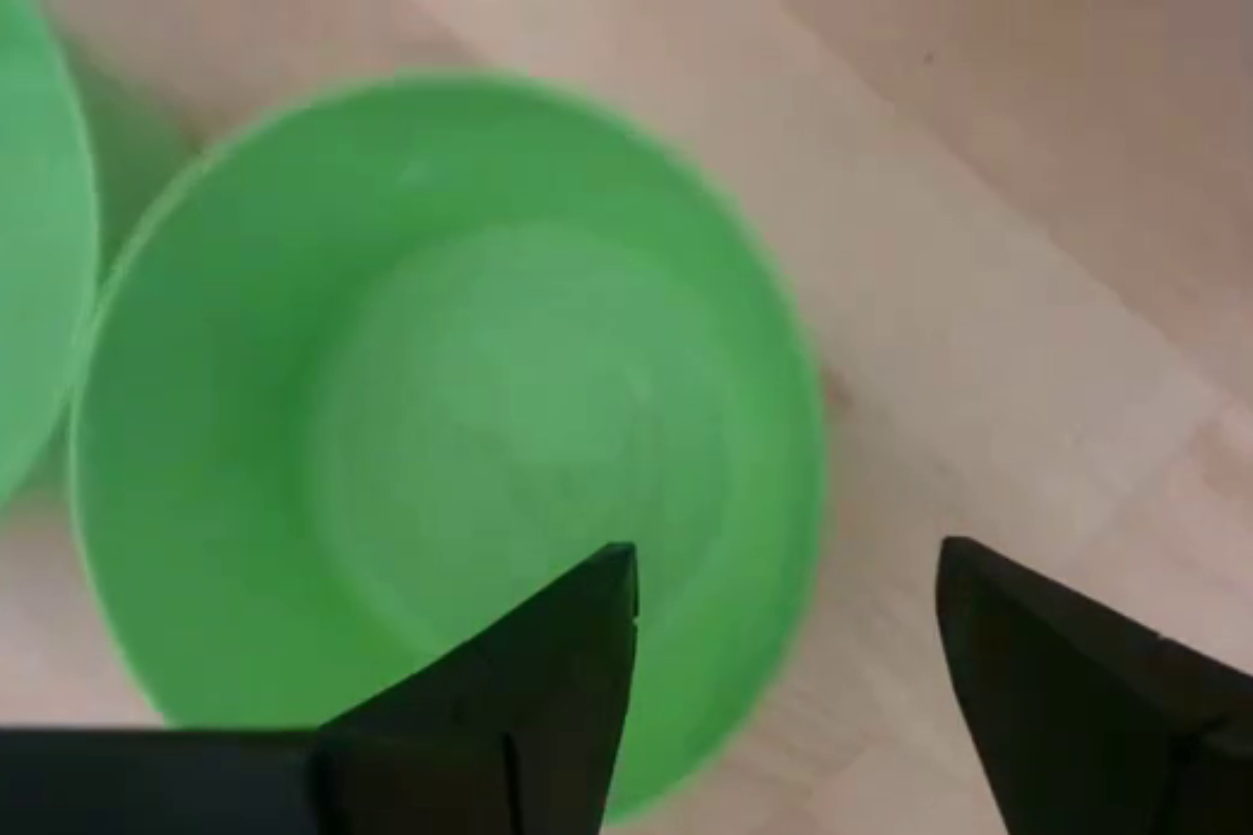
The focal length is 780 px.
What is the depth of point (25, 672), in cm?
17.7
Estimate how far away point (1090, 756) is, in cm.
7.0
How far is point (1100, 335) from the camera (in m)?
0.14
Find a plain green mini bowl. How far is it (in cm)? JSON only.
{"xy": [453, 371], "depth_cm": 14.6}
